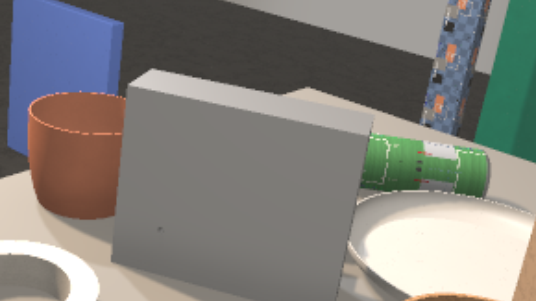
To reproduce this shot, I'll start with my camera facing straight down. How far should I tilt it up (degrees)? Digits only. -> 69
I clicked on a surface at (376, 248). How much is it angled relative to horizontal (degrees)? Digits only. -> 0
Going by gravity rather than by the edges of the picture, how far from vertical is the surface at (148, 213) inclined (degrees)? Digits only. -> 0
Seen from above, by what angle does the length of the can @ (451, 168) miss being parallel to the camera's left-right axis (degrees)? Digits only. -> 1
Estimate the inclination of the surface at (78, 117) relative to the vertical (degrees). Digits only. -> 2
